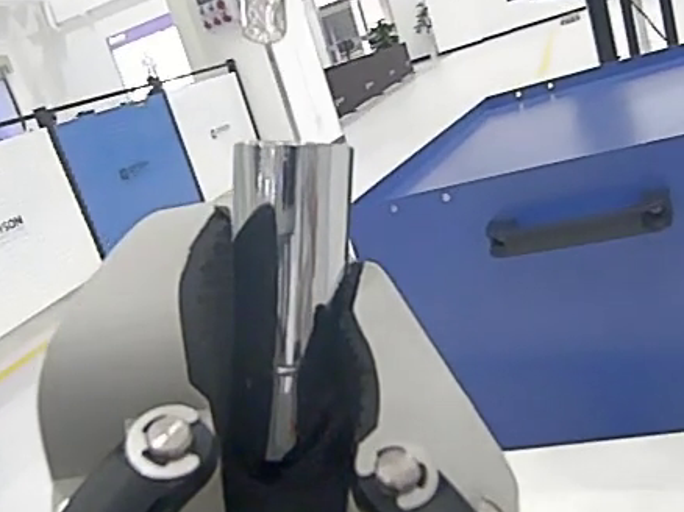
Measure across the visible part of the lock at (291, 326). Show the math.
True size ≈ 4.7 cm
Endpoints: (291, 142), (291, 444)
Size in pixels = 444 - 142 = 302 px
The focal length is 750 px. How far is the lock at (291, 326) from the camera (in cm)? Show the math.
Distance = focal length * true size / size in pixels = 750 * 4.7 / 302 = 11.7 cm
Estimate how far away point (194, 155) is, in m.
5.998
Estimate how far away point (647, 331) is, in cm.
60.5
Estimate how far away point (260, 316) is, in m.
0.119
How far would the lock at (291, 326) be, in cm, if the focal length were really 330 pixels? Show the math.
Distance = focal length * true size / size in pixels = 330 * 4.7 / 302 = 5.1 cm
